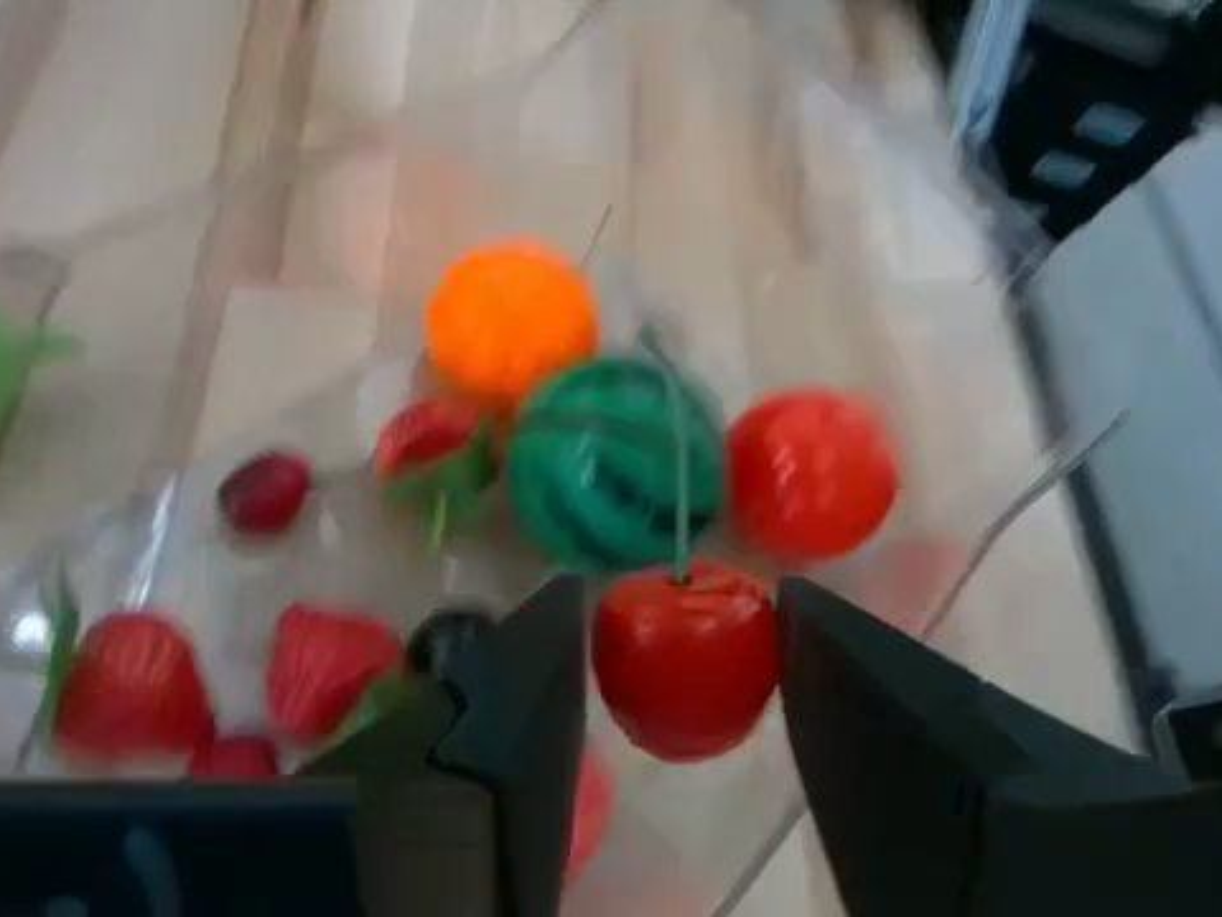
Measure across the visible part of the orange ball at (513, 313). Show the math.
Actual span: about 5.4 cm
Edge pixels: (431, 375), (579, 266)
Span in pixels = sqrt((579 - 431)^2 + (375 - 266)^2) = 184 px
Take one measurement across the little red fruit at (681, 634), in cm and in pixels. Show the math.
Actual span: about 2.4 cm
Edge pixels: (661, 568), (719, 755)
Span in pixels = sqrt((719 - 661)^2 + (755 - 568)^2) = 196 px
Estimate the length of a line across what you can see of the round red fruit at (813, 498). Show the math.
Actual span: about 5.2 cm
Edge pixels: (813, 388), (813, 561)
Span in pixels = 561 - 388 = 173 px
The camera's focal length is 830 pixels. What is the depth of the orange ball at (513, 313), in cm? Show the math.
Distance = focal length * actual span / span in pixels = 830 * 5.4 / 184 = 24.4 cm
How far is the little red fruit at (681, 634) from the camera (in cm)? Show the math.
Distance = focal length * actual span / span in pixels = 830 * 2.4 / 196 = 10.2 cm
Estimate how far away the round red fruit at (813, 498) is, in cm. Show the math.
Distance = focal length * actual span / span in pixels = 830 * 5.2 / 173 = 24.9 cm
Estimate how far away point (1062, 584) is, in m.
0.31
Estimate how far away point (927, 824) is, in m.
0.07
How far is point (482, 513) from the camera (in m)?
0.23
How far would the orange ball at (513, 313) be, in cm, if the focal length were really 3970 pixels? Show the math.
Distance = focal length * actual span / span in pixels = 3970 * 5.4 / 184 = 116.5 cm
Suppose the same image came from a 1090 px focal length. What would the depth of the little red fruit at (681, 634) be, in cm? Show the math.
Distance = focal length * actual span / span in pixels = 1090 * 2.4 / 196 = 13.3 cm
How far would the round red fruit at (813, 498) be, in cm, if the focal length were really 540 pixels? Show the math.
Distance = focal length * actual span / span in pixels = 540 * 5.2 / 173 = 16.2 cm
